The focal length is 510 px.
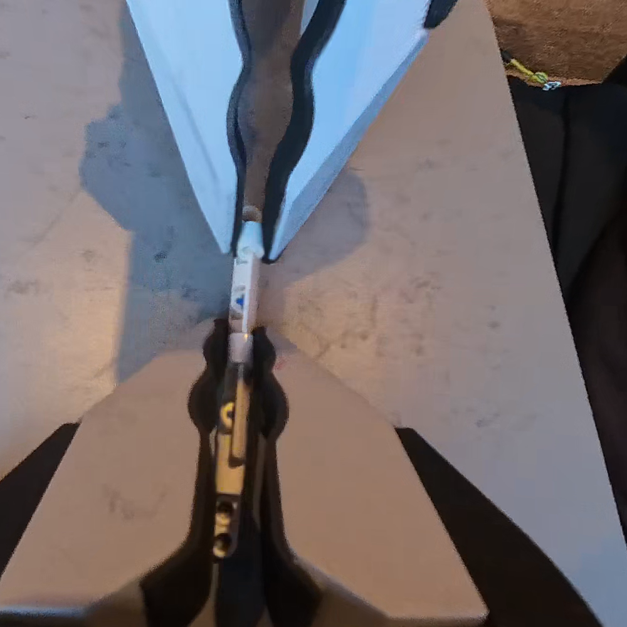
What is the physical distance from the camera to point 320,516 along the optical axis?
0.244 ft

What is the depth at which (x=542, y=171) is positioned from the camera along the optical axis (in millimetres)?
354

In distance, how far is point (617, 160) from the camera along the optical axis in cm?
36.1

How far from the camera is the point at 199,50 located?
11.4cm

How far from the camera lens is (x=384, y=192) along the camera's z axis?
0.193 meters

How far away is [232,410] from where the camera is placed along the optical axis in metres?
0.124

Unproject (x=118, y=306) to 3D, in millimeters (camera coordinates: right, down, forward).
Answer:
(-59, -1, 144)

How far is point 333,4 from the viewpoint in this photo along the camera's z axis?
118mm

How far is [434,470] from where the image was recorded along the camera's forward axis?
0.087 metres

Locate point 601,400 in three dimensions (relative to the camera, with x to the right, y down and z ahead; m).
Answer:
(0.150, 0.051, 0.293)

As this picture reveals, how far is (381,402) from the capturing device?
6.42 inches
